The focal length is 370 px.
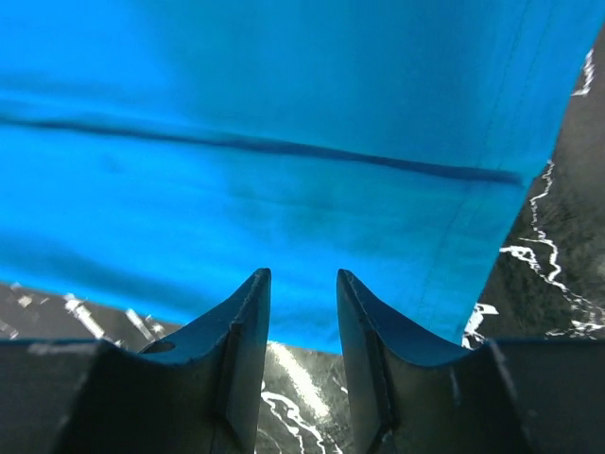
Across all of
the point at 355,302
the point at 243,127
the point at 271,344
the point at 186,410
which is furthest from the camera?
the point at 271,344

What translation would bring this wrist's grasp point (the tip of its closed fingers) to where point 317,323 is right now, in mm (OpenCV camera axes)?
(7, 29, 43)

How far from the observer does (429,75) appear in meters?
0.121

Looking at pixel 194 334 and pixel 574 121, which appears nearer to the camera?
pixel 194 334

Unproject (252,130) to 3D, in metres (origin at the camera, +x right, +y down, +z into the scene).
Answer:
(-0.021, -0.039, 0.142)

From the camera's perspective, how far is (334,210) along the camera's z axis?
155 mm

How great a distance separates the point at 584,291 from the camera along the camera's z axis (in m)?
0.156

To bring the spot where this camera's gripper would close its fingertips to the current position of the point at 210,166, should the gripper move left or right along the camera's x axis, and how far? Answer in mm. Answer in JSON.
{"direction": "left", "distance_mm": 38}

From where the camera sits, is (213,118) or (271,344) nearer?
(213,118)

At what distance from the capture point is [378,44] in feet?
0.392

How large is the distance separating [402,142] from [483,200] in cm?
3.9

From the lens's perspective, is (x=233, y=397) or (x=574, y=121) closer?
(x=233, y=397)

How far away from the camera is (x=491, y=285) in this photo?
0.163 meters

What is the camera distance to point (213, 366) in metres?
0.061

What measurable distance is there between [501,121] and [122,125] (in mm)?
144

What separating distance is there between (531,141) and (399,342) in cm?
9.4

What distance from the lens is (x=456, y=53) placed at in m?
0.117

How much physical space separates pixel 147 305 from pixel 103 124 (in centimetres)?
10.2

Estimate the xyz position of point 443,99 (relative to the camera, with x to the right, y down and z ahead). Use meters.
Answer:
(0.047, -0.044, 0.124)

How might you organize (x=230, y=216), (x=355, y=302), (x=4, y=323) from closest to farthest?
1. (x=355, y=302)
2. (x=230, y=216)
3. (x=4, y=323)

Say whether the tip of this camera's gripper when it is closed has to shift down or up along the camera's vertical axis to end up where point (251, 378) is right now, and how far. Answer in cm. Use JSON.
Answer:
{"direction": "down", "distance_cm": 2.0}

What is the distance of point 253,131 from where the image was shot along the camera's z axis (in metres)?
0.143

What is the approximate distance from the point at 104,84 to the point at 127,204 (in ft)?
0.177

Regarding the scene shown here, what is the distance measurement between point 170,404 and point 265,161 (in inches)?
4.38

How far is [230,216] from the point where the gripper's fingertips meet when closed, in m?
0.045

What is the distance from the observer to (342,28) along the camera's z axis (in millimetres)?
119

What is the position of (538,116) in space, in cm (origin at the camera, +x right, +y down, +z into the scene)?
(7.7, -3.8, 12.2)
